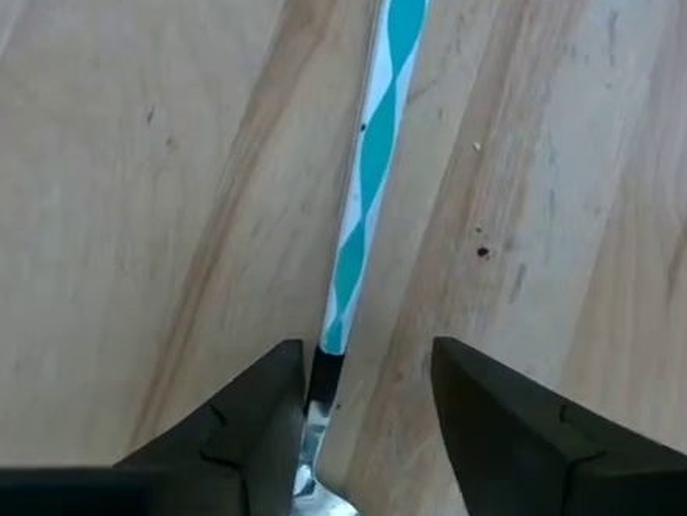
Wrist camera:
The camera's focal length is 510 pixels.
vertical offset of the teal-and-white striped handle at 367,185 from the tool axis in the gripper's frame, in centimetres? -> up: 3.5cm
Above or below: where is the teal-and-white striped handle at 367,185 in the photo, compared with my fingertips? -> above
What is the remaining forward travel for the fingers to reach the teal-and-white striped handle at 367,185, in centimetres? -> about 0.8cm
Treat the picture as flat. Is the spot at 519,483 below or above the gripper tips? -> below
